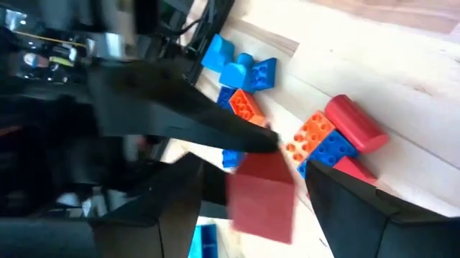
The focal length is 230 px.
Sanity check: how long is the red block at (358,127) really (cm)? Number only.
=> 7
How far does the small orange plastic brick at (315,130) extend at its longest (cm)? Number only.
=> 6
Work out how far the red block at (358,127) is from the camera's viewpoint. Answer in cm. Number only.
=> 23
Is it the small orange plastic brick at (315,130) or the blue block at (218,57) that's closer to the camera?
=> small orange plastic brick
